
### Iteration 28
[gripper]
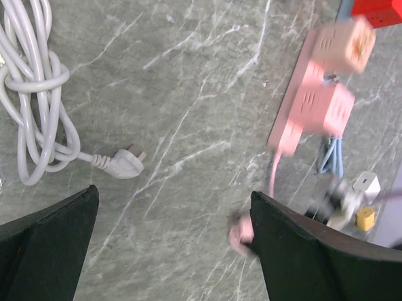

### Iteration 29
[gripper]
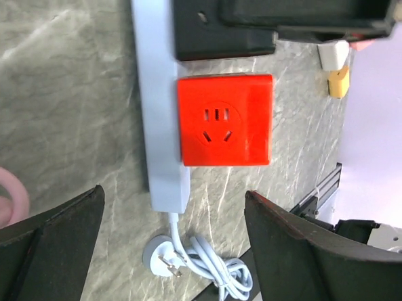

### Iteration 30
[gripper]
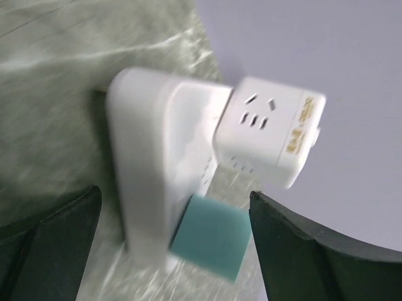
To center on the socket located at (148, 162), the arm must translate left.
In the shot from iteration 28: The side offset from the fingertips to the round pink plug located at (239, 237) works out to 0.09 meters right.
